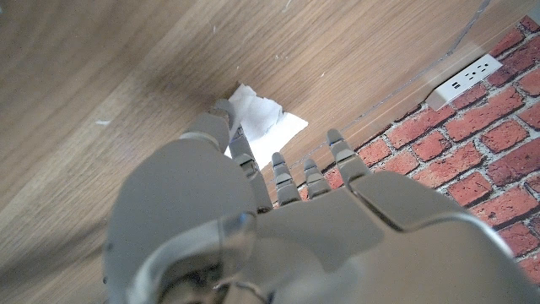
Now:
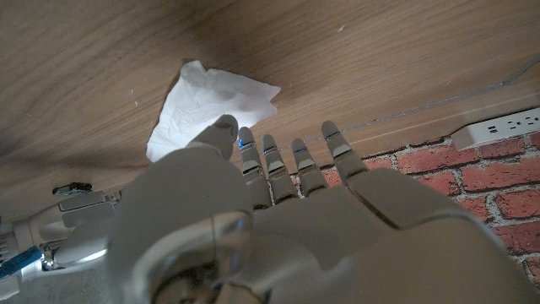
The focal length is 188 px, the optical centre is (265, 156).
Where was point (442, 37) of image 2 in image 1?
[392, 49]
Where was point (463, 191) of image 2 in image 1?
[453, 143]
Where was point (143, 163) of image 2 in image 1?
hidden
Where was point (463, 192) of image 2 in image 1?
[453, 144]
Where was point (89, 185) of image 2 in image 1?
hidden
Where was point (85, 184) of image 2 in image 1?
hidden
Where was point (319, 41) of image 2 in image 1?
[310, 87]
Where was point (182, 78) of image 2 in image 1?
hidden
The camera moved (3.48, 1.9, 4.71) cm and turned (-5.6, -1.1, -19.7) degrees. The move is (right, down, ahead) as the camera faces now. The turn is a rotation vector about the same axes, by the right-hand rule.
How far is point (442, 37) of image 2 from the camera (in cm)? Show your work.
Same point in image 1: (392, 49)
Lens distortion: small, but non-square pixels can throw off triangulation
Depth ~ 18.2 cm
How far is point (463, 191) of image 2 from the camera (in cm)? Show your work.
Same point in image 1: (453, 143)
Lens distortion: small
With the camera's turn undone = (453, 143) rotated by (5.6, 1.1, 19.7) degrees = (456, 190)
Parallax in x = 456 - 463 = -7 px, too small to triangulate
Depth ~ 49.2 cm
